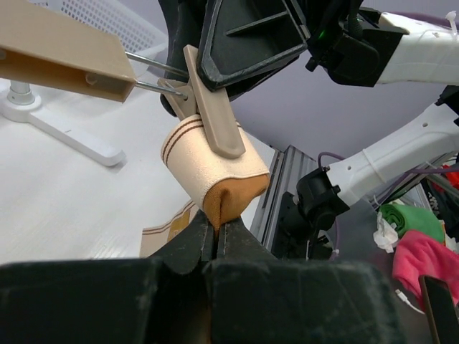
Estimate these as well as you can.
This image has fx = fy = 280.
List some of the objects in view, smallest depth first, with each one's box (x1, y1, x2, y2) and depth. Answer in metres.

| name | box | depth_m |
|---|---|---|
| beige striped cloth | [161, 115, 269, 230] | 0.106 |
| white plastic stand | [0, 81, 126, 166] | 0.440 |
| black smartphone | [419, 276, 459, 344] | 0.557 |
| pink towel | [392, 230, 459, 305] | 0.631 |
| white plastic basket | [29, 0, 168, 77] | 0.671 |
| white tissue | [373, 212, 398, 253] | 0.690 |
| green towel | [380, 204, 445, 244] | 0.705 |

